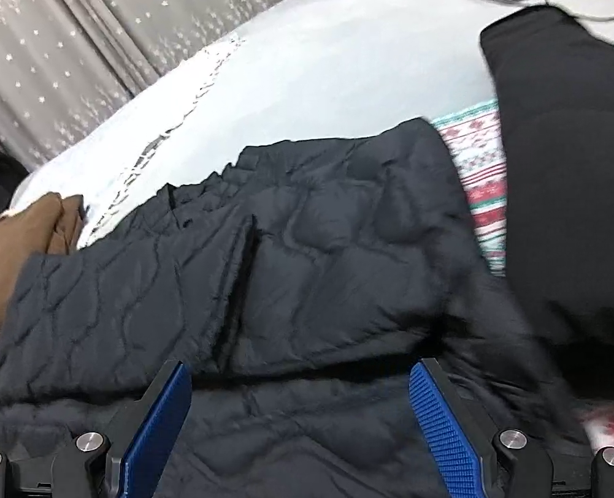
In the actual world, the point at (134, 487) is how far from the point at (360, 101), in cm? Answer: 50.0
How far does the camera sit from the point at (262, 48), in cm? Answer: 90.9
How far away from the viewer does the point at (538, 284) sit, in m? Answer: 0.138
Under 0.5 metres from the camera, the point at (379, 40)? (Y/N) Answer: N.
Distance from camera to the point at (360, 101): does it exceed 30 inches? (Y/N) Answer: N.
